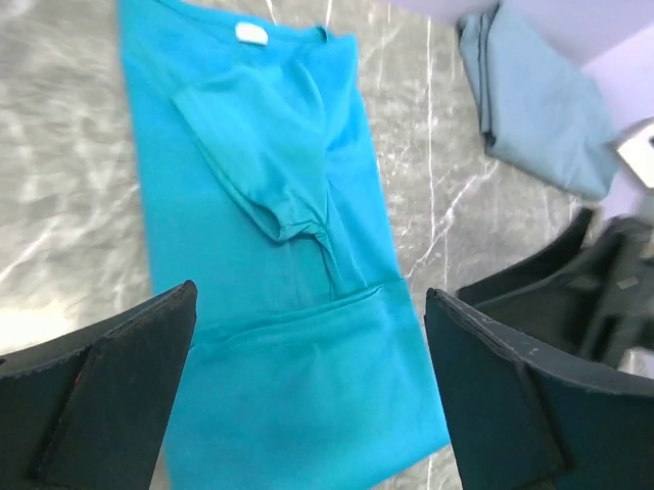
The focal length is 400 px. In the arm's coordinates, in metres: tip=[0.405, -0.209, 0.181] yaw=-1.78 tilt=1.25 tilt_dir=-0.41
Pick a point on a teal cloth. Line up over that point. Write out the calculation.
Teal cloth: pixel (310, 392)
Where the gripper would land: (202, 330)
Offset right in the image ≈ 0.083 m
Offset up in the image ≈ -0.041 m
Image right, in the arm's axes = (cos(yaw), sin(yaw)) = (cos(-1.78), sin(-1.78)) = (-0.208, -0.978)
Image up, in the arm's axes = (-sin(yaw), cos(yaw)) = (0.978, -0.208)
Move = offset right × image right + offset up × image up = 0.083 × (-0.208, -0.978) + (-0.041) × (0.978, -0.208) = (-0.057, -0.073) m
Goal = tip + move = (0.405, -0.209) + (-0.057, -0.073) = (0.348, -0.282) m
Distance to move = √((-0.057)² + (-0.073)²) = 0.093 m
Already lined up (within 0.02 m)? 0.093 ≥ 0.02, so no
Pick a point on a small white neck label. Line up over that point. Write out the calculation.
Small white neck label: pixel (248, 33)
Where the gripper would land: (202, 330)
Offset right in the image ≈ 0.013 m
Offset up in the image ≈ 0.269 m
Image right, in the arm's axes = (cos(yaw), sin(yaw)) = (cos(-1.78), sin(-1.78)) = (-0.208, -0.978)
Image up, in the arm's axes = (-sin(yaw), cos(yaw)) = (0.978, -0.208)
Move = offset right × image right + offset up × image up = 0.013 × (-0.208, -0.978) + 0.269 × (0.978, -0.208) = (0.260, -0.069) m
Goal = tip + move = (0.405, -0.209) + (0.260, -0.069) = (0.665, -0.278) m
Distance to move = √(0.260² + (-0.069)²) = 0.269 m
Already lined up (within 0.02 m)? 0.269 ≥ 0.02, so no
